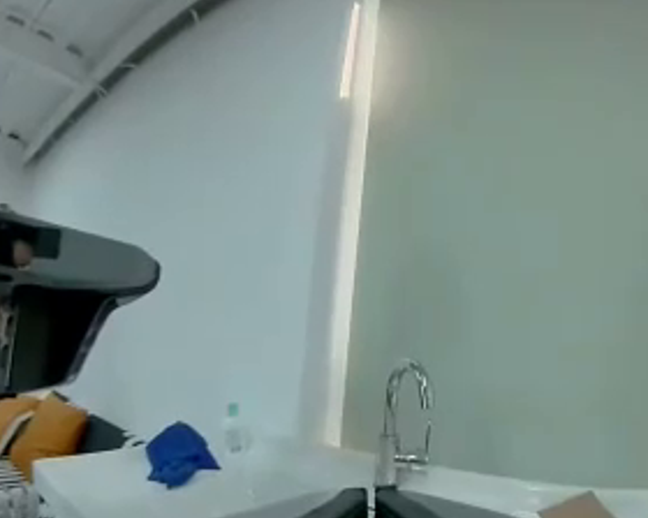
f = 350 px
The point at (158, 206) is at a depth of 55.0 inches.
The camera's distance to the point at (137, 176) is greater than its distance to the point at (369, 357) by 27.1 inches.
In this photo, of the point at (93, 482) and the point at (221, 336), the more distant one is the point at (221, 336).
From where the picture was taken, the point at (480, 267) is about 31.8 inches away.
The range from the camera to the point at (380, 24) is 48.8 inches.
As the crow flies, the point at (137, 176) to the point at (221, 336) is 40.8 inches.
